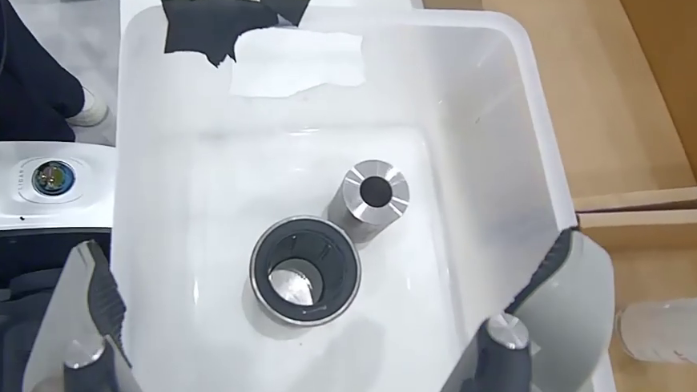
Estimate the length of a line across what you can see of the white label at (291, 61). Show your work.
True size ≈ 7.1 cm
Edges: (232, 67), (362, 55)
Apparent size = √((362 − 232)² + (67 − 55)²) = 131 px
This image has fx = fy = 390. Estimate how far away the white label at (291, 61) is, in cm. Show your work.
Depth = focal length × true size ÷ apparent size = 390 × 7.1 ÷ 131 = 21.1 cm
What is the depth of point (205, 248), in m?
0.244
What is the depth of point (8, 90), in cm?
67.7
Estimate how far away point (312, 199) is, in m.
0.259
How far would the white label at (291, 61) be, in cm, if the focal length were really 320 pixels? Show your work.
Depth = focal length × true size ÷ apparent size = 320 × 7.1 ÷ 131 = 17.3 cm
